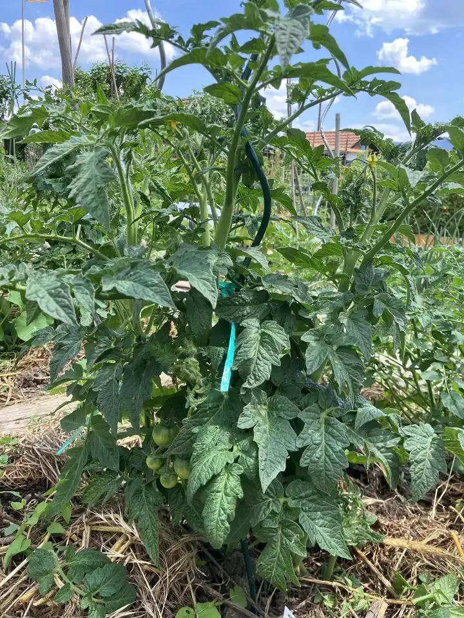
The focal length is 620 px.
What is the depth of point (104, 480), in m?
2.020
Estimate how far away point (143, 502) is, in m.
1.915
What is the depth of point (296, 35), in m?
1.400
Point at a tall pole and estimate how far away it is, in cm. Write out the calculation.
Pixel: (336, 154)
Endpoints: (332, 227), (338, 114)
Apparent size = √((338 − 332)² + (227 − 114)²) = 113 px
Actual size ≈ 86.2 cm
Depth = focal length × actual size / apparent size = 620 × 86.2 / 113 = 473.0 cm
